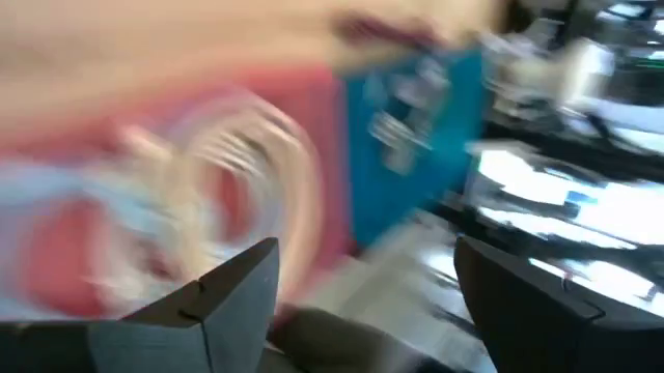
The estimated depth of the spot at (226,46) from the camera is 243 millimeters.
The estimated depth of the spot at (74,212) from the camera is 191 millimeters.
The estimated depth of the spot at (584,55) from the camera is 423 millimeters.
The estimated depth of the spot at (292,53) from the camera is 289 millimeters.
